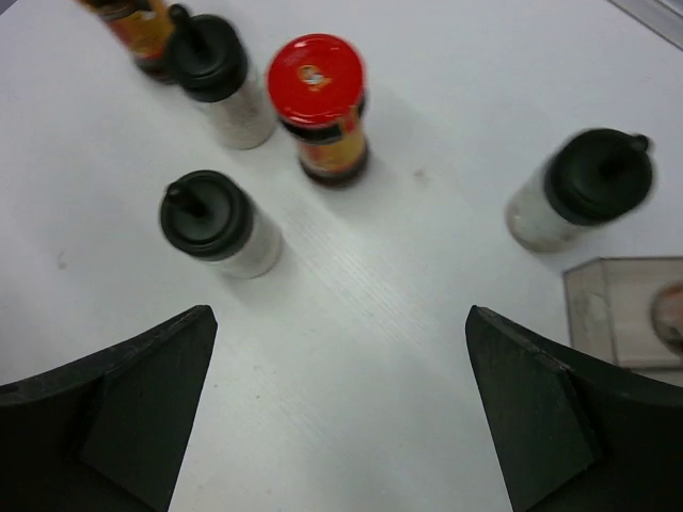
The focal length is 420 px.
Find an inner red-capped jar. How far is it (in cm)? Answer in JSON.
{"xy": [321, 107], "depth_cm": 26.5}
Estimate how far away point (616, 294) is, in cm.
35.3
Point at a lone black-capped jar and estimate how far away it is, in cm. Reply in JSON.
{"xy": [582, 187], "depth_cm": 26.6}
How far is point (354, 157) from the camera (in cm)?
34.3
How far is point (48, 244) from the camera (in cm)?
40.8
